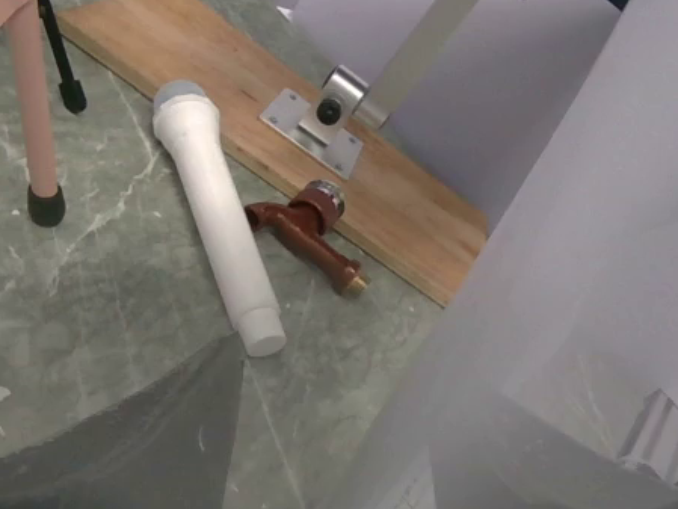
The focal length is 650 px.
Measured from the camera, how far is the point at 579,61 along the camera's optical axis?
2.385ft

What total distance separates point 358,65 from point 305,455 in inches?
25.98

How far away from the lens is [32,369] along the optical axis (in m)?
0.311

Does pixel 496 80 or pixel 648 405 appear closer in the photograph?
pixel 648 405

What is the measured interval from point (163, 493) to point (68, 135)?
41.4 cm

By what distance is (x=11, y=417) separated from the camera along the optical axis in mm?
289

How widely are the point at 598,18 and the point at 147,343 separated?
1.984 feet

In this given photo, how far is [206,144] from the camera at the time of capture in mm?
469

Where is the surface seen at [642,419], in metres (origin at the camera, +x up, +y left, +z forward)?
(-0.172, -0.318, 0.666)

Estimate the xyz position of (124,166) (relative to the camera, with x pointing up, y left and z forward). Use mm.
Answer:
(61, 150, 462)

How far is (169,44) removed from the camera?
60.3cm

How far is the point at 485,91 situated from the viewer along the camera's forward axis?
0.790m

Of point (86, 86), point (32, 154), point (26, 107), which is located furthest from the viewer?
point (86, 86)

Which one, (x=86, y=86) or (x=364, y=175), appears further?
(x=364, y=175)

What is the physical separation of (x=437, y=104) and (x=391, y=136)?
7.0 cm

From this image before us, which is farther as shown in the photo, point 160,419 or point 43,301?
point 43,301

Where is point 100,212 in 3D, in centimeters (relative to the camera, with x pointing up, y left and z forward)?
(2.6, 15.0, 41.5)

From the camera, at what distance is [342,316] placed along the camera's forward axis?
486mm

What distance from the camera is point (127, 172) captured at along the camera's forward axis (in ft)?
1.504

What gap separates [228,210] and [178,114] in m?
0.094

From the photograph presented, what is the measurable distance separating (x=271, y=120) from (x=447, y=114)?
296 millimetres

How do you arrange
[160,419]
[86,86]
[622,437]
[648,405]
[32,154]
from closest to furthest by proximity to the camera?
[160,419] → [32,154] → [86,86] → [622,437] → [648,405]

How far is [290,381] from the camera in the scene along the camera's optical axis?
40.7 cm
